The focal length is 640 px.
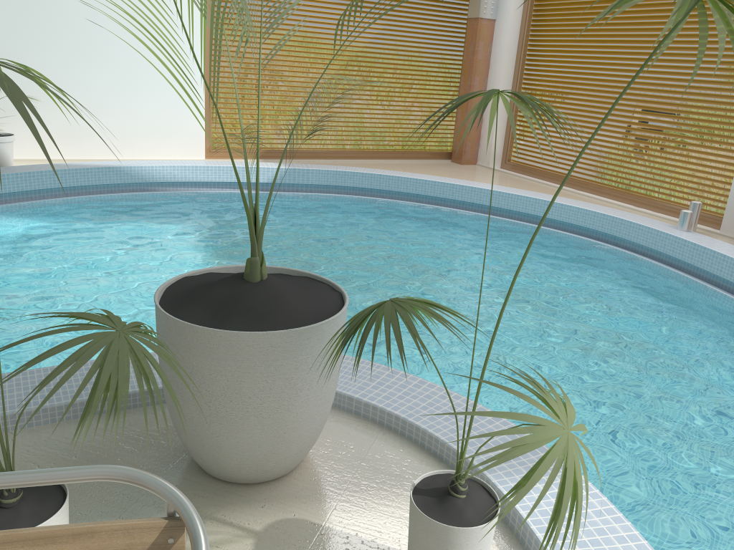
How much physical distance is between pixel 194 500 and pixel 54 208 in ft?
17.9

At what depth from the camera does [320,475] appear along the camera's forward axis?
232 cm

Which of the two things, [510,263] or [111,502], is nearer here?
[111,502]

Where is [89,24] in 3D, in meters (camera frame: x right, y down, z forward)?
(-3.29, -2.97, 7.54)

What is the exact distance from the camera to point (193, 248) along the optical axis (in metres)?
5.71

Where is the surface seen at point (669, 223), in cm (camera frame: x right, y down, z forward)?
(335, -57, 703)

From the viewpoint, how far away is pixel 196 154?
8.57m

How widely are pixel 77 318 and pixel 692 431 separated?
3092 mm

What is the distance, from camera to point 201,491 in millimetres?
2184

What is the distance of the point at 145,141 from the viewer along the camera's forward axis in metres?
8.23

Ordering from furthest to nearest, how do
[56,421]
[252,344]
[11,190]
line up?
1. [11,190]
2. [56,421]
3. [252,344]

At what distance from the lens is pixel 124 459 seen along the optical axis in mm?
2321

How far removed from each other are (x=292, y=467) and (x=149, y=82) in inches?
276

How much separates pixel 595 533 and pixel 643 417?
5.26ft

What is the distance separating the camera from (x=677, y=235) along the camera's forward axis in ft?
20.2

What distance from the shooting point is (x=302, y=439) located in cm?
217

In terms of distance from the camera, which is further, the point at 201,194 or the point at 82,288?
the point at 201,194

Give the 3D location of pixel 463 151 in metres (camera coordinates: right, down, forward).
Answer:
(1.53, -1.96, 10.10)

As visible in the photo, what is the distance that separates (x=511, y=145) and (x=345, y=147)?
22.1 ft

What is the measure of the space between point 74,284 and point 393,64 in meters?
6.78

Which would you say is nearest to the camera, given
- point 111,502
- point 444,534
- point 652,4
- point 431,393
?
point 444,534

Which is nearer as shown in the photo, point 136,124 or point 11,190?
point 11,190

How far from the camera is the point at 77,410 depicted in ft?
8.31
